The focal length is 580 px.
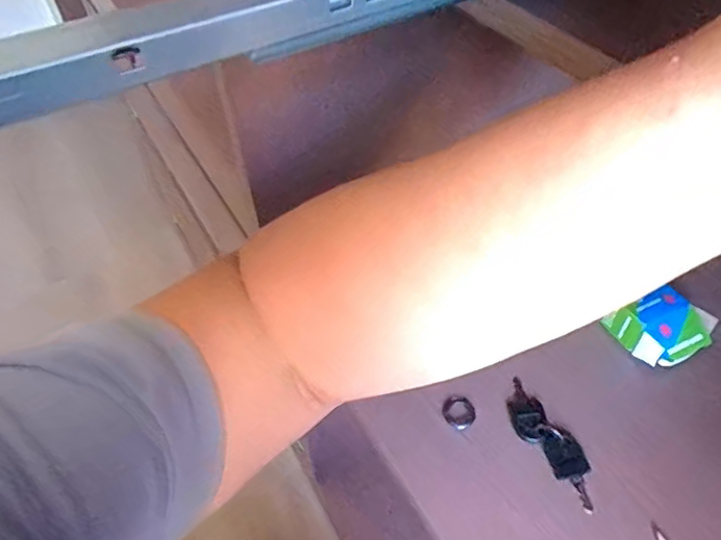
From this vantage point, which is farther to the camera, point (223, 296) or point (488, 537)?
point (488, 537)

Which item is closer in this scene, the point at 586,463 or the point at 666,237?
the point at 666,237

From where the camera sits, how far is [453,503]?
0.384 meters

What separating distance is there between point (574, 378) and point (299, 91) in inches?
11.69

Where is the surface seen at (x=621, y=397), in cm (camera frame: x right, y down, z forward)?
(19.5, 9.6, 43.6)

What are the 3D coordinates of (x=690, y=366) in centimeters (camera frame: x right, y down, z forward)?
(24.6, 7.2, 43.4)

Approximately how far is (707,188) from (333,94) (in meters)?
0.314

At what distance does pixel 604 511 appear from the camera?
37.5 centimetres

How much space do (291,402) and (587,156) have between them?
0.187 m

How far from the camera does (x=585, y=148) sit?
0.540 ft

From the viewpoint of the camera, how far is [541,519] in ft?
1.244

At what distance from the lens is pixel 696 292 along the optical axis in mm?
447

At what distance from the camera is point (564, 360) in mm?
456

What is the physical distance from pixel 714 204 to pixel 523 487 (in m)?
0.286

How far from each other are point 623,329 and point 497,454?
143 mm

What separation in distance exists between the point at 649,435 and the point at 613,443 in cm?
2.7

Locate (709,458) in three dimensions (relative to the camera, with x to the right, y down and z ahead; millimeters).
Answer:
(236, 128, 395)

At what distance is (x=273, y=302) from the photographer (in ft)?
0.911

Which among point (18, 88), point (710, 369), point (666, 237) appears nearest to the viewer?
point (666, 237)

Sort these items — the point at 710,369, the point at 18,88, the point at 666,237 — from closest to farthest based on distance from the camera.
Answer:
the point at 666,237, the point at 18,88, the point at 710,369

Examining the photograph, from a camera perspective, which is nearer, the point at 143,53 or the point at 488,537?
the point at 143,53

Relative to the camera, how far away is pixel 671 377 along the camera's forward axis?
0.436 meters

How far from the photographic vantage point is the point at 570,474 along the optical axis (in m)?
0.391
